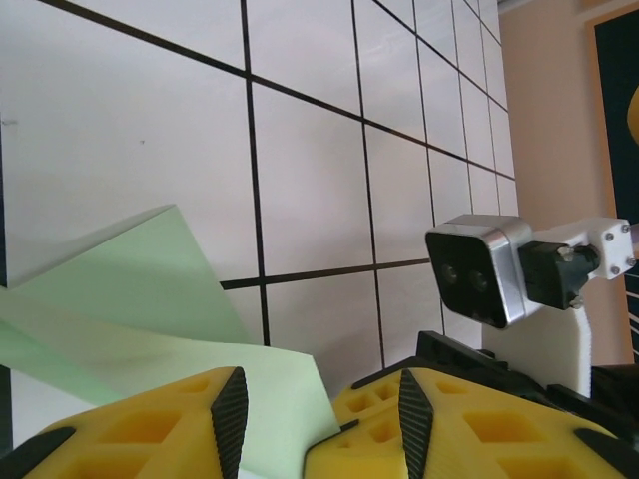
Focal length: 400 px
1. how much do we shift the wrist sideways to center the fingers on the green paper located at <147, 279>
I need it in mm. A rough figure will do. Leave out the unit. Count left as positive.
65
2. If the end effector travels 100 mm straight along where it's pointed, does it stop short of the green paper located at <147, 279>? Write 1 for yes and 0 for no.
0
